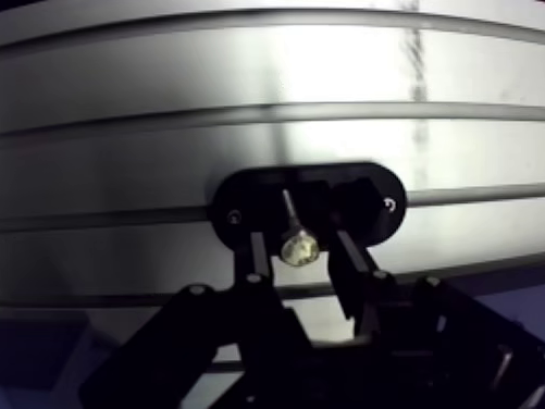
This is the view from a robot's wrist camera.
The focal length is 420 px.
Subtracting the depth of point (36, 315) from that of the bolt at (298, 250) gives -1.8 inches.
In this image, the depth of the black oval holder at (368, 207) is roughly 8.1 inches.
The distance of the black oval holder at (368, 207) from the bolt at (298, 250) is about 2.0 inches.
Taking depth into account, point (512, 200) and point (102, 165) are 9.8 inches apart.
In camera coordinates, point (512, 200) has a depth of 9.4 inches.
